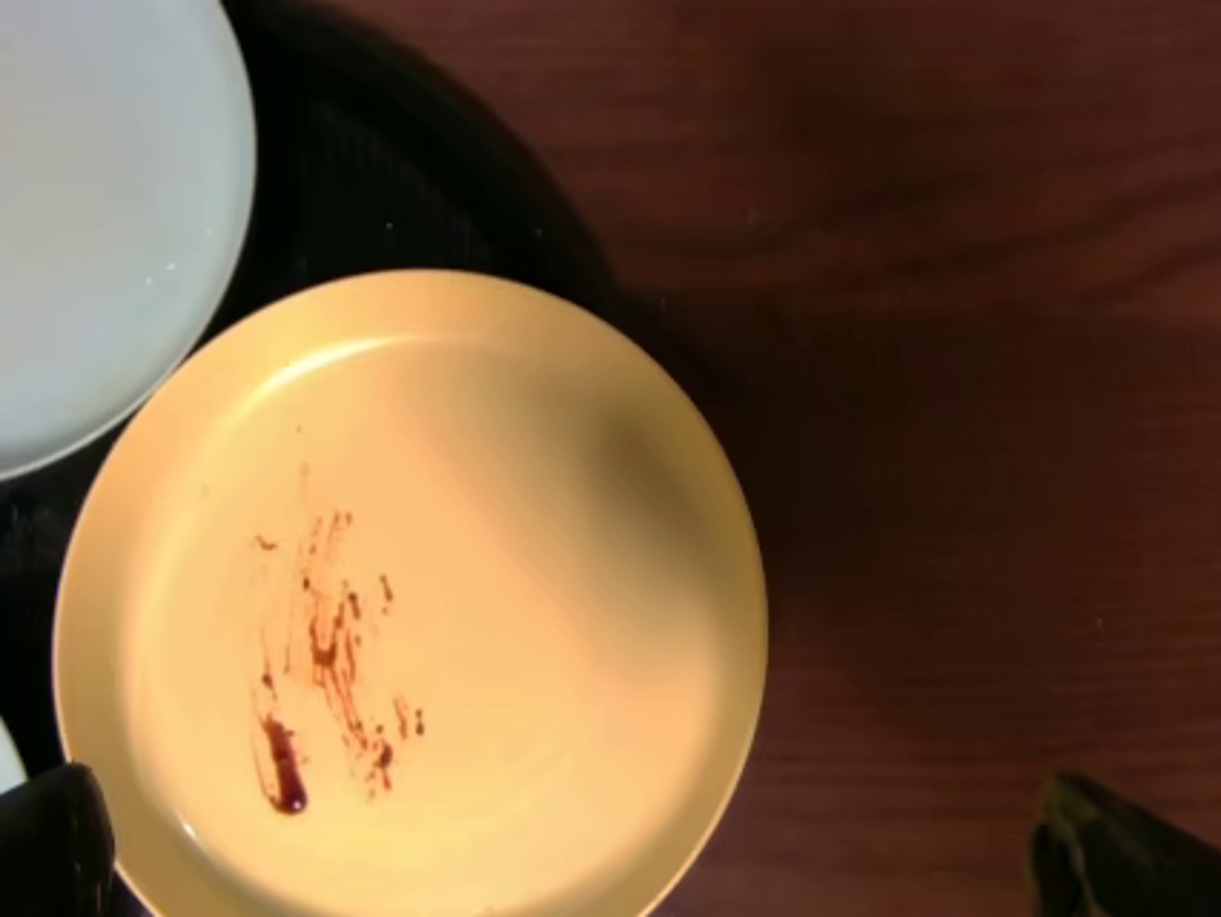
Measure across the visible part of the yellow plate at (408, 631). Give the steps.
Actual span ≈ 18.6 cm
Edge pixels: (58, 704), (762, 587)
Span in pixels = √((762 − 58)² + (704 − 587)²) = 714 px
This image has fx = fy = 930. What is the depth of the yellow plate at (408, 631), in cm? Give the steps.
Distance from the camera = focal length × actual span ÷ span in pixels = 930 × 18.6 ÷ 714 = 24.2 cm
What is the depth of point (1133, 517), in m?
0.270
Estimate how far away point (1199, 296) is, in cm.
28.2
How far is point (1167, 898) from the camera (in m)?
0.076
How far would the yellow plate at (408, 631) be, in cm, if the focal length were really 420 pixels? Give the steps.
Distance from the camera = focal length × actual span ÷ span in pixels = 420 × 18.6 ÷ 714 = 10.9 cm
